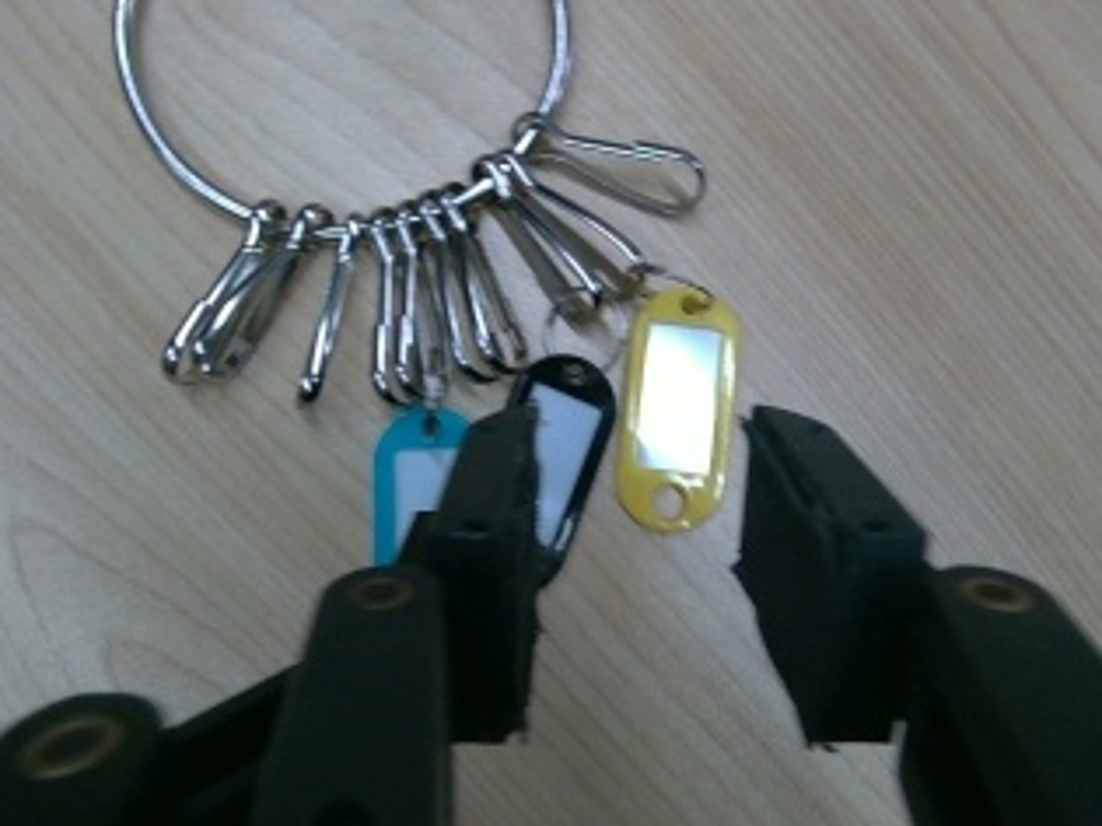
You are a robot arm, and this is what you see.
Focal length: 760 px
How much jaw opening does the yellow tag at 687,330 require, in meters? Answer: It measures about 0.021 meters.
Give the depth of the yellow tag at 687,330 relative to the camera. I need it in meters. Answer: Maybe 0.150 meters.
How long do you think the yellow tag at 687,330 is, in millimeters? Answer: Maybe 47 millimeters.
